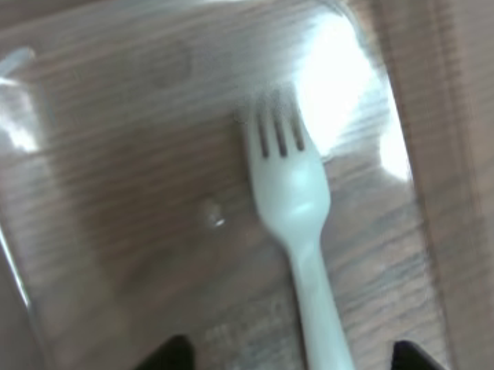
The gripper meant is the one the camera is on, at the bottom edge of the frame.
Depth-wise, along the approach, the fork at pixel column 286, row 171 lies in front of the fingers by 8.8 cm.
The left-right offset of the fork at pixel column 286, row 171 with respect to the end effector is 0.2 cm left.
